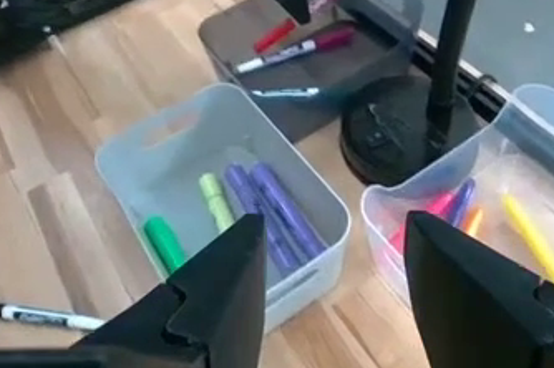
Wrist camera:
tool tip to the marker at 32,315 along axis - 265 mm
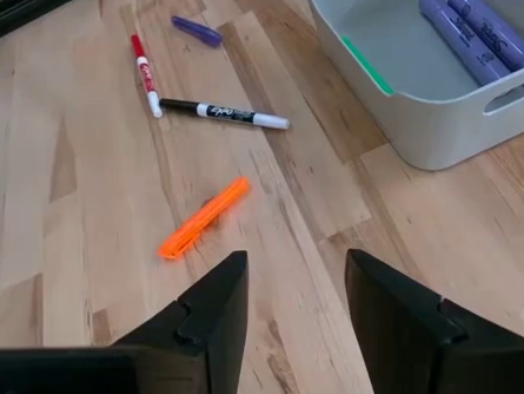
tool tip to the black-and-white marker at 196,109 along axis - 262 mm
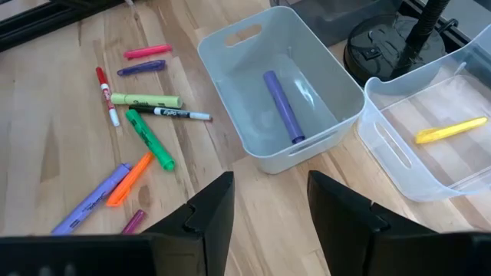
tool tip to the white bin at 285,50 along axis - 311 mm
